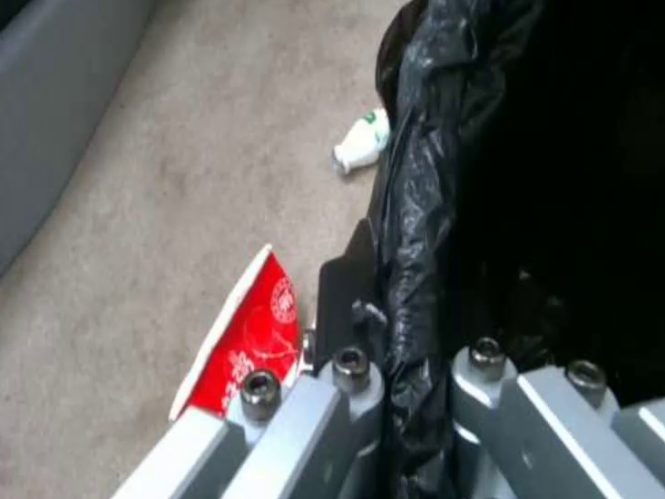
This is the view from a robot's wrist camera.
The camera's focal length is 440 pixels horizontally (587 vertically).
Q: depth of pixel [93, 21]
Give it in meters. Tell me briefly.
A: Looks like 0.804 m.
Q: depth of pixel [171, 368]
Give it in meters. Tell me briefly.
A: Looks like 0.503 m.
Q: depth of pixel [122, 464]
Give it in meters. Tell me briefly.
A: Looks like 0.449 m.
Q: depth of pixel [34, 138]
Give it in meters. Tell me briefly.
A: Looks like 0.671 m.
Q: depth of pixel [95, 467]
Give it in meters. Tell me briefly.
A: Looks like 0.453 m.
